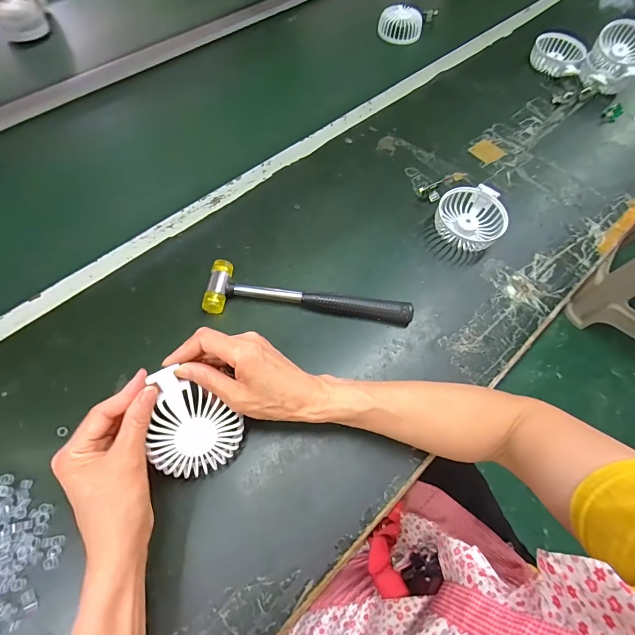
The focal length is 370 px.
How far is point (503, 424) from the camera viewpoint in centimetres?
33.6

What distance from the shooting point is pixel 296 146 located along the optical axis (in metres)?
0.576

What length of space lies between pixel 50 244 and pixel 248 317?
514 mm

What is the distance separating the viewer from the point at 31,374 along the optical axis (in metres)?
0.391

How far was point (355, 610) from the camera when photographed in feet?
1.296

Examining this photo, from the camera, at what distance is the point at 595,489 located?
237 mm

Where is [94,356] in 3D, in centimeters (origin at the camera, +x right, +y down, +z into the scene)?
(-24.1, 4.2, 40.4)

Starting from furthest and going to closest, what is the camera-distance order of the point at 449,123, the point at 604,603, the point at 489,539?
the point at 449,123 → the point at 489,539 → the point at 604,603

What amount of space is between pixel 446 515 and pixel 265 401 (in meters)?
0.314

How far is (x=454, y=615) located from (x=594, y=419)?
1.131 meters

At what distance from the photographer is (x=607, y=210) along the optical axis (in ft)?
1.794

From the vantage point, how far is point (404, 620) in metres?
0.350

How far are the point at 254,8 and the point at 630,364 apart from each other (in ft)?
4.731

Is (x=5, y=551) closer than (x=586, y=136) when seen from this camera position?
Yes

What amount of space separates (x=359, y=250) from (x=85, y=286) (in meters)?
0.341

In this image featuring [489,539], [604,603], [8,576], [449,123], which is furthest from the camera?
[449,123]

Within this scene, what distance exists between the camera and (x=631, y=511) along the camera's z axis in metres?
0.211

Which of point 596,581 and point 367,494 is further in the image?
point 367,494

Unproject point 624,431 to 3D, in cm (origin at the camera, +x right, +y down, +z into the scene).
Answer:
(91.2, 34.0, 110.8)

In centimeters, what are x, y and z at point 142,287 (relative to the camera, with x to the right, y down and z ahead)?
(-20.9, -3.6, 44.4)

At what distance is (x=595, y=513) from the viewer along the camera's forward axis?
0.752ft

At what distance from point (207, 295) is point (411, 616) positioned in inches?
14.94
